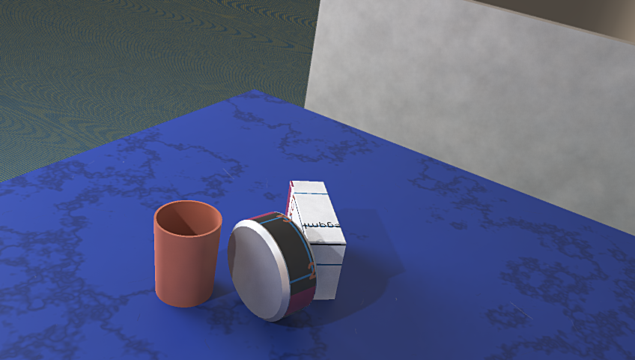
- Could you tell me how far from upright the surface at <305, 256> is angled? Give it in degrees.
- 41 deg
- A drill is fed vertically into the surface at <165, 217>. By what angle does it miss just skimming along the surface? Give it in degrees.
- 2 deg
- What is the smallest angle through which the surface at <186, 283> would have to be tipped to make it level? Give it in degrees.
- 88 deg
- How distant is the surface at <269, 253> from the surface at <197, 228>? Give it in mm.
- 89 mm
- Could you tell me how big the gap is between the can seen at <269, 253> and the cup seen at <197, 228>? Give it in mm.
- 8 mm
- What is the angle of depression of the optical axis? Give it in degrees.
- 29 deg
